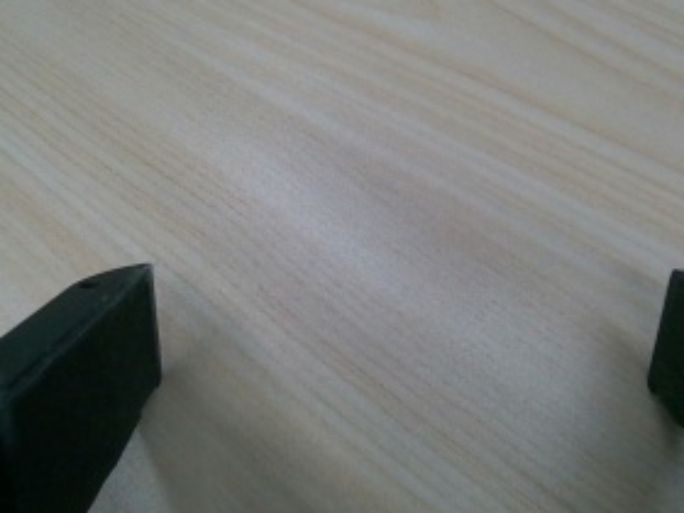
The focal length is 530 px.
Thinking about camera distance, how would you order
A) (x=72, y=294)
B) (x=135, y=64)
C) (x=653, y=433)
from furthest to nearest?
1. (x=135, y=64)
2. (x=653, y=433)
3. (x=72, y=294)

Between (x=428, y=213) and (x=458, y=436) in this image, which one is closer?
(x=458, y=436)

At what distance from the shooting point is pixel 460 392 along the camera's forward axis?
0.326ft

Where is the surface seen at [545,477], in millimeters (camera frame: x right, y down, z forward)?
(36, 39, 92)

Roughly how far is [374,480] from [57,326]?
0.189 ft

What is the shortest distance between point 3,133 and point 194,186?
5.1 centimetres

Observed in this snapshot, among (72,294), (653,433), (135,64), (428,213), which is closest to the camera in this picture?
(72,294)

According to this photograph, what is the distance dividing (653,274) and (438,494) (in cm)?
6.3

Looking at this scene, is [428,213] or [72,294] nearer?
[72,294]

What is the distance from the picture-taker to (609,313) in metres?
0.105

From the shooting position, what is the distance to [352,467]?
9.4 cm

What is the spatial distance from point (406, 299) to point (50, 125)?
0.314 feet

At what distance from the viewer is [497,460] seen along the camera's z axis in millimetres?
94

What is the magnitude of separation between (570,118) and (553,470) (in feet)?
0.266

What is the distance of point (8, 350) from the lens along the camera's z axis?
0.061 metres

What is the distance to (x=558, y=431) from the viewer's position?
9.6cm

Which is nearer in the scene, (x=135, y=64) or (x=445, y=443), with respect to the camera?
(x=445, y=443)

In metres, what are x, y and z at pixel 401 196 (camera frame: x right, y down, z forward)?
(0.013, -0.013, 0.118)

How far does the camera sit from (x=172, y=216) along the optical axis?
0.385ft

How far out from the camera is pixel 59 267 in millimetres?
112

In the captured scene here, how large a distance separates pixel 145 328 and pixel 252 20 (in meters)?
0.098

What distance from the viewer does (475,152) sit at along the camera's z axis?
0.404ft

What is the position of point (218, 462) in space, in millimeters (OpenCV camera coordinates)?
(-22, 37, 95)
